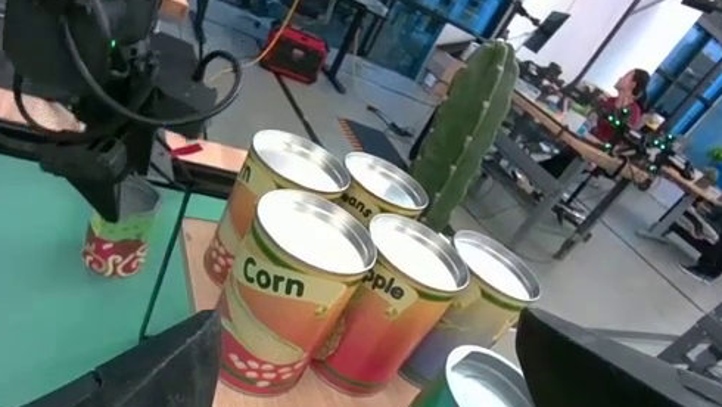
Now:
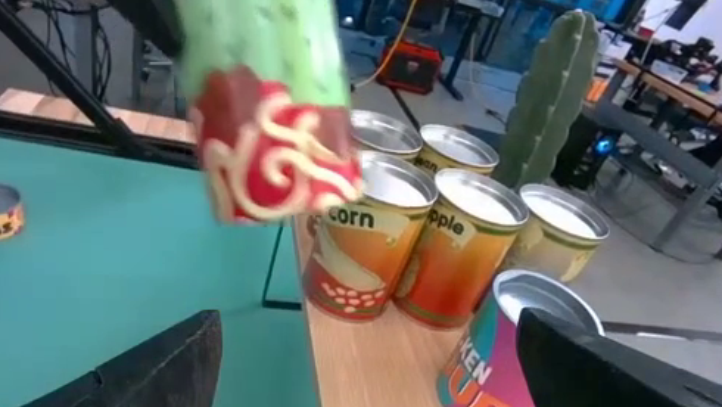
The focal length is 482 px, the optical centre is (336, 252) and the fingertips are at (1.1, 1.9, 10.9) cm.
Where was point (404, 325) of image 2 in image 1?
[322, 393]
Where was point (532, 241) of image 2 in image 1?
[468, 300]
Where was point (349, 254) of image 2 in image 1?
[268, 324]
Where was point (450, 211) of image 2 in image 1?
[389, 273]
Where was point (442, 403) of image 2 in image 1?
out of view
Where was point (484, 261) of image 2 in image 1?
[419, 325]
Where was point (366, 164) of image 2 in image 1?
[293, 207]
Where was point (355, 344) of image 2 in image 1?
out of view
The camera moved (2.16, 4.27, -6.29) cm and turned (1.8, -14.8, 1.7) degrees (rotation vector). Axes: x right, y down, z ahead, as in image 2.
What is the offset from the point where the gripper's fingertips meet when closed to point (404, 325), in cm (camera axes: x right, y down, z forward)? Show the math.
Same point in image 1: (322, 393)
Lens distortion: small
With the camera's turn undone = (322, 393) rotated by (-1.8, 14.8, -1.7) degrees = (454, 412)
Disparity in y = 412 - 325 = 87 px
Pixels from centre = 412 - 252 = 160 px
Depth = (focal length × move down - pixels from centre × move ahead) / disparity = (482 × 4.27 - 160 × (-6.29)) / 87 = (2058.14 - (-1006.4)) / 87 = 3064.54 / 87 = 35.2 cm
Right of the camera = (x - centre x) × depth / focal length = (404 - 336) × 35.2 / 482 = 5.0 cm
Down from the camera = (y - centre y) × depth / focal length = (325 - 252) × 35.2 / 482 = 5.3 cm
Offset = (right, down, depth) - fingertips = (5.0, 5.3, 35.2) - (1.1, 1.9, 10.9) = (3.9, 3.4, 24.3) cm
Between the fingers? no
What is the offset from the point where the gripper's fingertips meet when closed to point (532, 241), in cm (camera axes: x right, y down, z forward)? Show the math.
Same point in image 1: (468, 300)
Lens distortion: small
With the camera's turn undone = (468, 300) rotated by (-1.8, 14.8, -1.7) degrees = (618, 315)
Disparity in x = 618 - 532 = 86 px
Pixels from centre = 618 - 336 = 282 px
Depth = (focal length × move right - pixels from centre × move ahead) / disparity = (482 × 2.16 - 282 × (-6.29)) / 86 = (1041.12 - (-1773.78)) / 86 = 2814.9 / 86 = 32.7 cm
Right of the camera = (x - centre x) × depth / focal length = (532 - 336) × 32.7 / 482 = 13.3 cm
Down from the camera = (y - centre y) × depth / focal length = (241 - 252) × 32.7 / 482 = -0.7 cm
Offset = (right, down, depth) - fingertips = (13.3, -0.7, 32.7) - (1.1, 1.9, 10.9) = (12.2, -2.6, 21.8) cm
Between the fingers? no
